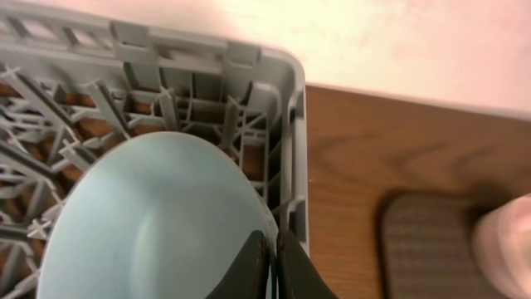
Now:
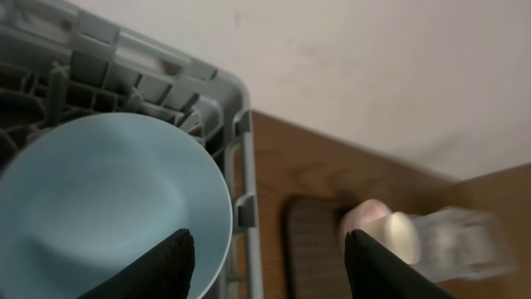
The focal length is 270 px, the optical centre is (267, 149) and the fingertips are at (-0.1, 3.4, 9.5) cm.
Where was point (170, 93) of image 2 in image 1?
[224, 86]
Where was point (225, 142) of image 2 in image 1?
[282, 133]
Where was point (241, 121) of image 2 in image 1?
[297, 106]
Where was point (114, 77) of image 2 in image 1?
[169, 79]
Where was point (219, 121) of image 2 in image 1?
[278, 109]
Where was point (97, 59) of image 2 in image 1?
[145, 65]
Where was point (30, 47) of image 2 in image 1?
[92, 67]
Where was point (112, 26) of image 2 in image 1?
[143, 28]
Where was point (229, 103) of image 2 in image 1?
[285, 85]
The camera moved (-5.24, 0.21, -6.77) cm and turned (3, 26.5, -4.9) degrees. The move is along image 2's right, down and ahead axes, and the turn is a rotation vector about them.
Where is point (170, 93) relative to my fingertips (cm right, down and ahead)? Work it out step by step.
Match in image 1: (224, 86)
Lens distortion: small
With the camera's turn undone = (224, 86) rotated by (-3, -26.5, 4.9) degrees = (83, 79)
Disparity in x = 83 - 170 = -87 px
Pixels from centre = 83 - 267 = -184 px
Depth = (focal length × move right - pixels from centre × move ahead) / disparity = (270 × (-5.24) - (-184) × (-6.77)) / (-87) = (-1414.8 - 1245.68) / (-87) = -2660.48 / (-87) = 30.6 cm
Right of the camera = (x - centre x) × depth / focal length = (170 - 267) × 30.6 / 270 = -11.0 cm
Down from the camera = (y - centre y) × depth / focal length = (93 - 149) × 30.6 / 270 = -6.3 cm
Offset = (right, down, depth) - fingertips = (-11.0, -6.3, 30.6) - (-0.1, 3.4, 9.5) = (-10.9, -9.7, 21.1) cm
Between the fingers? no
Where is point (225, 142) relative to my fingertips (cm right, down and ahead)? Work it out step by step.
Match in image 1: (282, 133)
Lens distortion: small
With the camera's turn undone = (282, 133) rotated by (-3, -26.5, 4.9) degrees = (152, 142)
Disparity in x = 152 - 225 = -73 px
Pixels from centre = 152 - 267 = -115 px
Depth = (focal length × move right - pixels from centre × move ahead) / disparity = (270 × (-5.24) - (-115) × (-6.77)) / (-73) = (-1414.8 - 778.55) / (-73) = -2193.35 / (-73) = 30.0 cm
Right of the camera = (x - centre x) × depth / focal length = (225 - 267) × 30.0 / 270 = -4.7 cm
Down from the camera = (y - centre y) × depth / focal length = (142 - 149) × 30.0 / 270 = -0.8 cm
Offset = (right, down, depth) - fingertips = (-4.7, -0.8, 30.0) - (-0.1, 3.4, 9.5) = (-4.6, -4.2, 20.5) cm
Between the fingers? no
